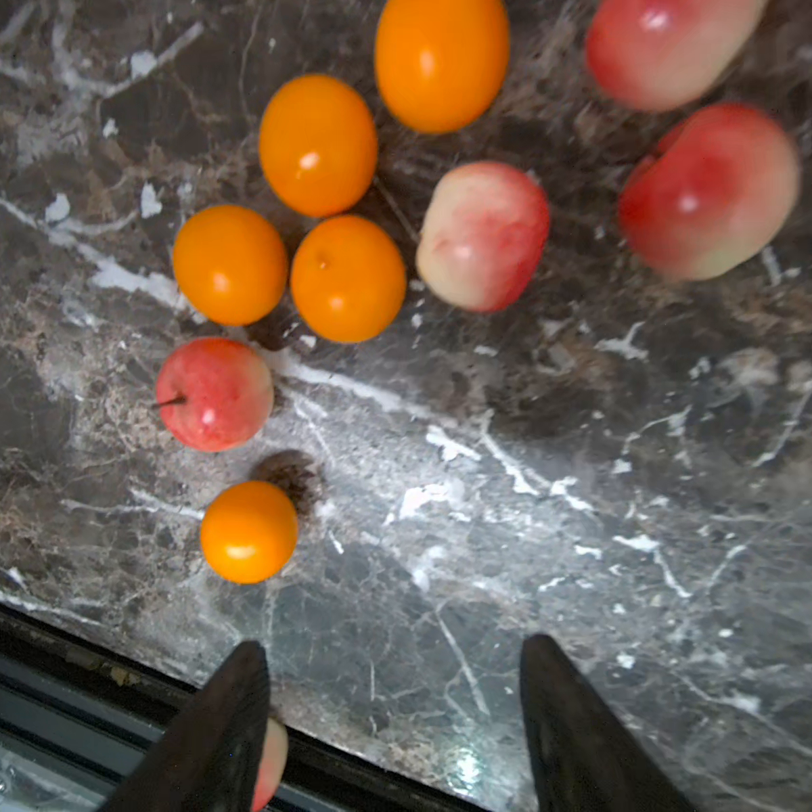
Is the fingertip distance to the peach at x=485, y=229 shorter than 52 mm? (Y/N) N.
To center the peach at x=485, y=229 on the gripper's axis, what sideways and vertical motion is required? Right: 20 mm and up: 74 mm.
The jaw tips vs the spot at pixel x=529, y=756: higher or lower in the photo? Higher.
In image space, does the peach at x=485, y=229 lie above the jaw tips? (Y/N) Y.
